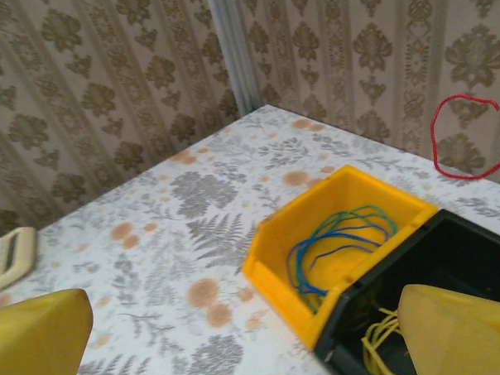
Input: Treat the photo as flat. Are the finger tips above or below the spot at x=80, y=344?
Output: above
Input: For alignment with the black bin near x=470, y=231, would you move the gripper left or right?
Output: right
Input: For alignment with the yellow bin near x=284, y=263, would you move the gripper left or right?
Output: right
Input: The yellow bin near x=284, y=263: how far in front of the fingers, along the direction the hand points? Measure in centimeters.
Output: ~24.2 centimeters
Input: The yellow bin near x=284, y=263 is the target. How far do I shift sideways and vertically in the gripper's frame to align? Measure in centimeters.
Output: right 5.3 centimeters; down 18.5 centimeters
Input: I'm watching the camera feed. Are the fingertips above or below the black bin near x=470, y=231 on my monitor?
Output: below
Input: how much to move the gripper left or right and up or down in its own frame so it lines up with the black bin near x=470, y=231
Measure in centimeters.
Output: right 20.8 centimeters; down 9.2 centimeters
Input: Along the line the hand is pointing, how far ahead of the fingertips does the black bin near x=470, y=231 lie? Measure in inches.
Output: ~6.7 inches
